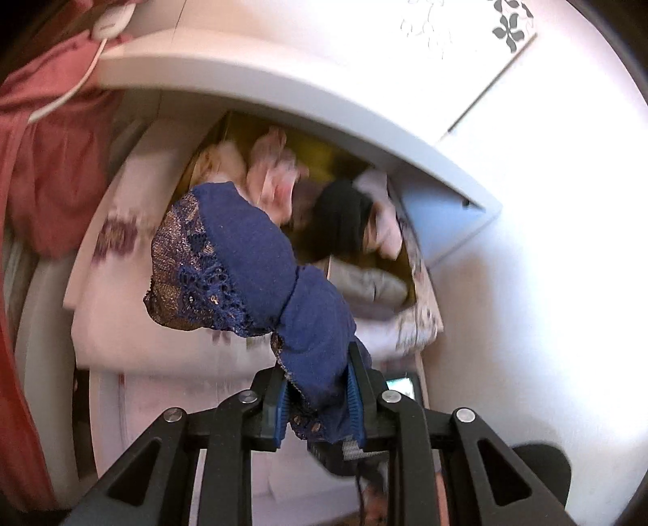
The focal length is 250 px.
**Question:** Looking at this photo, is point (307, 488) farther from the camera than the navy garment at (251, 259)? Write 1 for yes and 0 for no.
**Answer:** 1

